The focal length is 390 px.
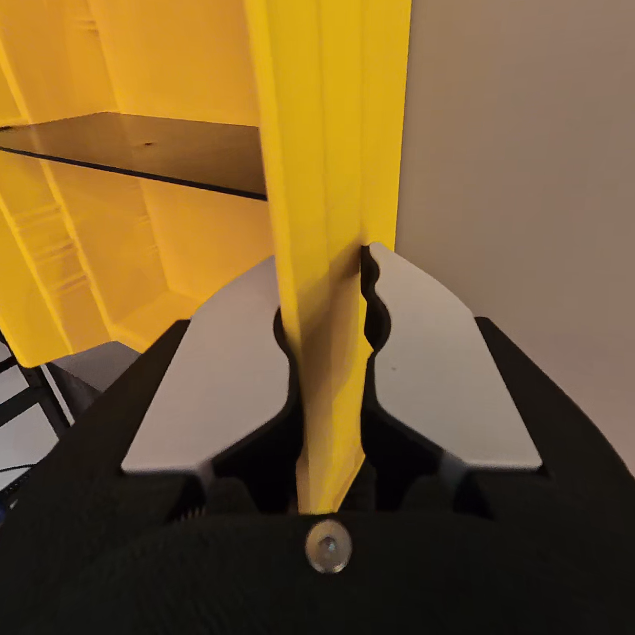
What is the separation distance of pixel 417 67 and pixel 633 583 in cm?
15.2

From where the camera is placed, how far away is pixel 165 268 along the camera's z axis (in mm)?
268

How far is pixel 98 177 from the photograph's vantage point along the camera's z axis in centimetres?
22.5

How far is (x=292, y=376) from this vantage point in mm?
82

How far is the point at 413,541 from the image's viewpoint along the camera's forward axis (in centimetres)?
5.4

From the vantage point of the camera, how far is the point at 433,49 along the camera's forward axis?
0.425 feet

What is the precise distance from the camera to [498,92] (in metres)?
0.127

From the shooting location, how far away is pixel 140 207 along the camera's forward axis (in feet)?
0.803

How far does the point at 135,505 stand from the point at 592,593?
0.061 metres

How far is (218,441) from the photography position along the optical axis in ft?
0.233

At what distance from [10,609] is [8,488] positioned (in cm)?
238.9

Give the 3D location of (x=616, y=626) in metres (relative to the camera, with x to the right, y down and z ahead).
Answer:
(0.033, 0.034, 0.047)

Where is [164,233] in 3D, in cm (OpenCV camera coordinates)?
(-9.6, -5.5, 24.9)

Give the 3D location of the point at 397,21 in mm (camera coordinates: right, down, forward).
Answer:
(25, -94, 113)

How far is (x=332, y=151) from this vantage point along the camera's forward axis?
0.330 feet
